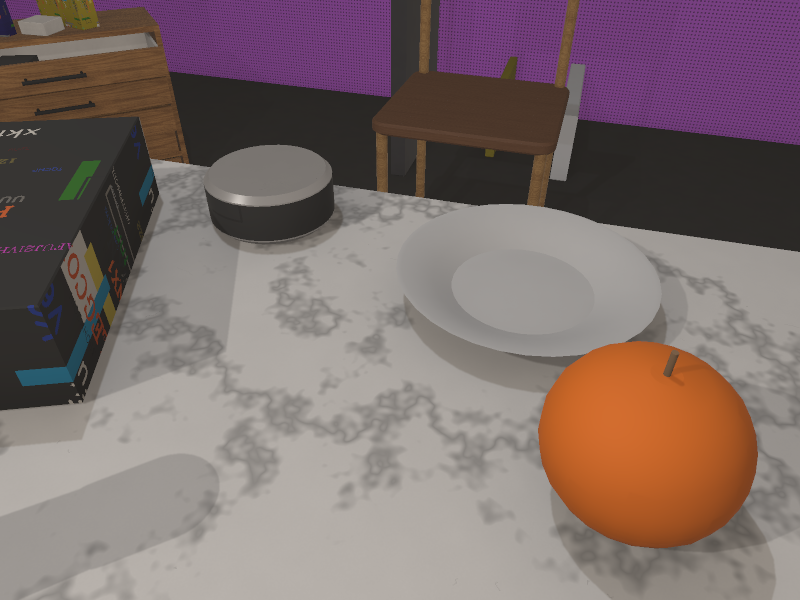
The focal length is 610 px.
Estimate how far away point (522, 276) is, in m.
0.37
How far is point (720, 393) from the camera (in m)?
0.21
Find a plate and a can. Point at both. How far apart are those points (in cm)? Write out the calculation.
Plate: at (528, 280), depth ~ 36.3 cm
Can: at (270, 193), depth ~ 38.0 cm
Offset in the image plane ~ 16.6 cm
Depth offset = 38.0 - 36.3 = 1.7 cm
Distance = sqrt(offset in the image plane**2 + depth offset**2) = sqrt(16.6**2 + 1.7**2) = 16.7 cm
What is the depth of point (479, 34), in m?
2.59
